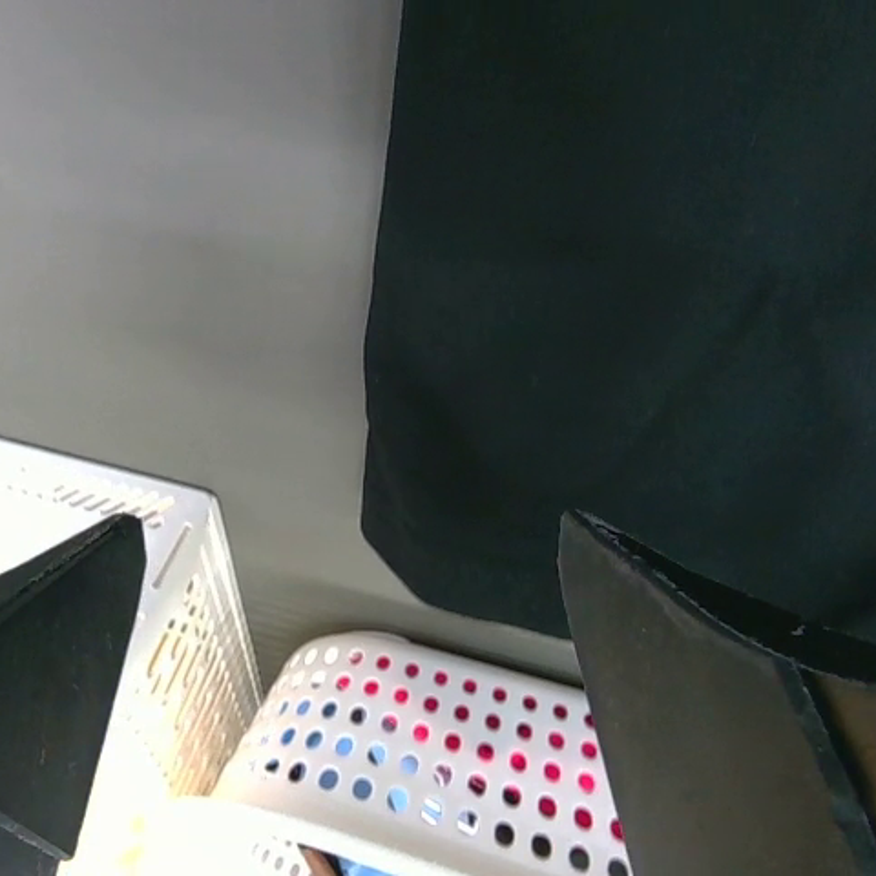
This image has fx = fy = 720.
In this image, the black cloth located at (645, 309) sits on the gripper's right.
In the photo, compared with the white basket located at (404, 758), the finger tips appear higher.
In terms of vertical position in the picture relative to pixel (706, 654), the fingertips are further up.
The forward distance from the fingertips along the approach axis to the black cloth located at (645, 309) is 3 cm.
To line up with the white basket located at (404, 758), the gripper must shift right.
